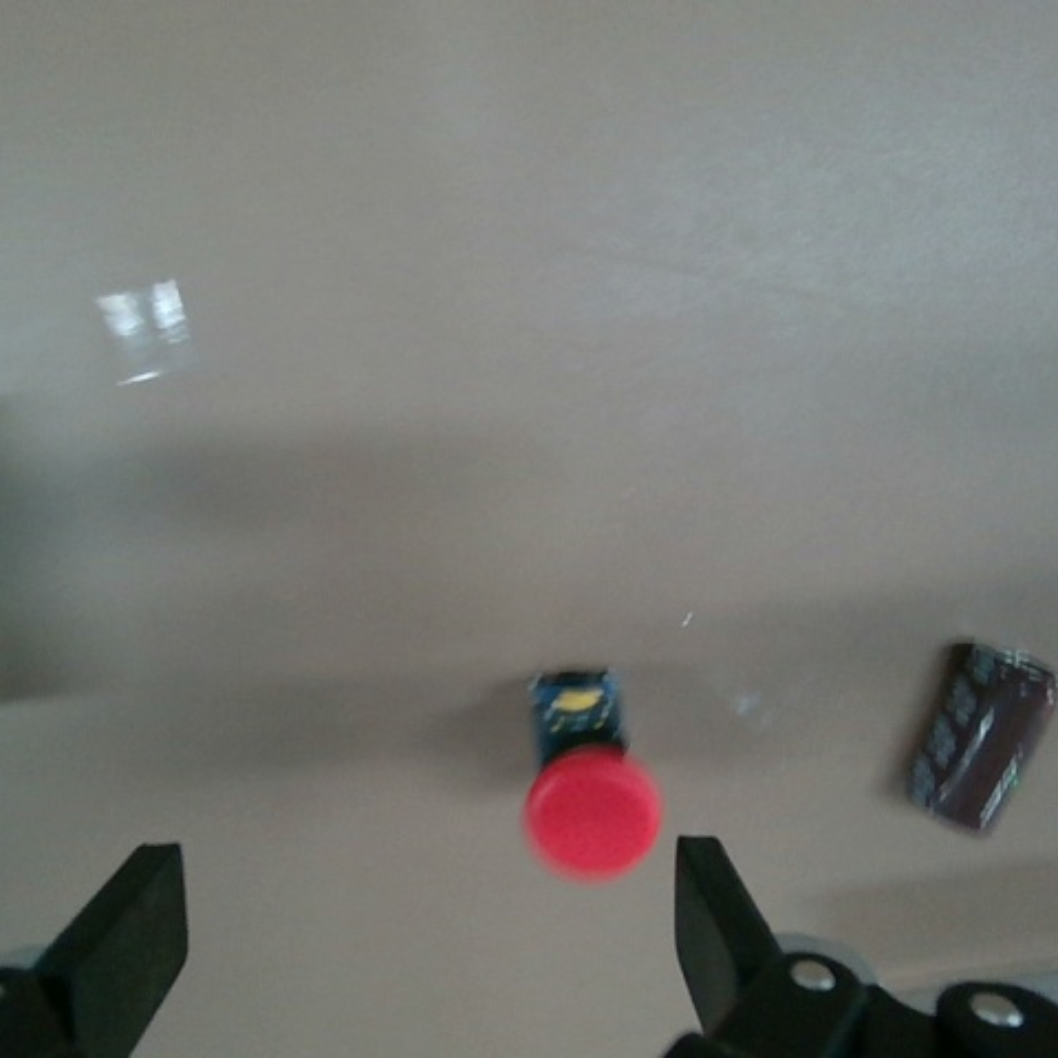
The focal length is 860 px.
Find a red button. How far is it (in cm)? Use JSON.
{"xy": [596, 803], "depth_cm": 23.9}
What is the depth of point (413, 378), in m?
0.290
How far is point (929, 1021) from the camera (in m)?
0.103
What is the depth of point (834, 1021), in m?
0.096
